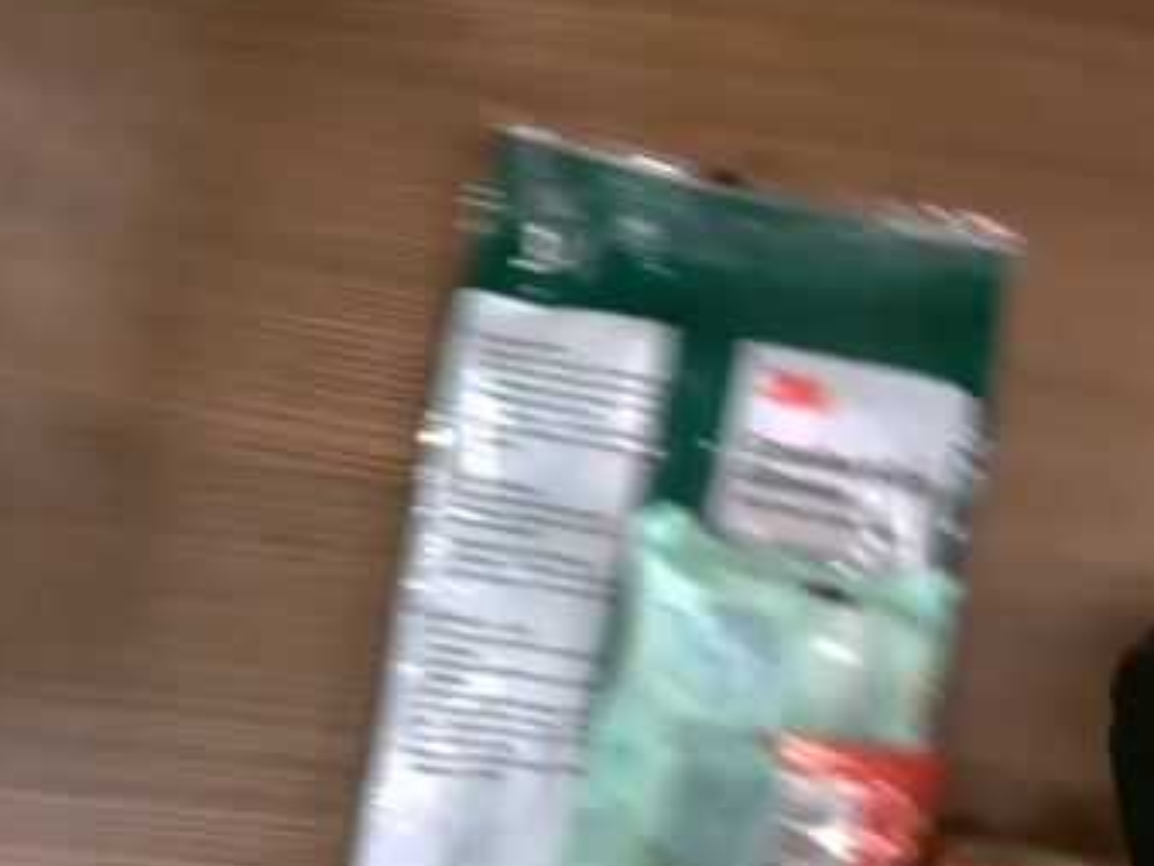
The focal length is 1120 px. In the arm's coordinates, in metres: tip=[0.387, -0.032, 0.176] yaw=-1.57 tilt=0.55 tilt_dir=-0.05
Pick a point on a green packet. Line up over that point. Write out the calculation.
Green packet: at (713, 354)
Spot straight below the gripper: (506, 512)
Error right in the image ≈ 0.051 m
Error up in the image ≈ 0.039 m
Image right, in the arm's axes = (cos(yaw), sin(yaw)) = (cos(-1.57), sin(-1.57)) = (0.001, -1.000)
Image up, in the arm's axes = (-sin(yaw), cos(yaw)) = (1.000, 0.001)
Move = error right × image right + error up × image up = 0.051 × (0.001, -1.000) + 0.039 × (1.000, 0.001) = (0.039, -0.051) m
New position = tip + move = (0.387, -0.032) + (0.039, -0.051) = (0.426, -0.083) m
Length of the move = √(0.039² + (-0.051)²) = 0.064 m
Lined up before moving (within 0.02 m)? 0.064 ≥ 0.02, so no
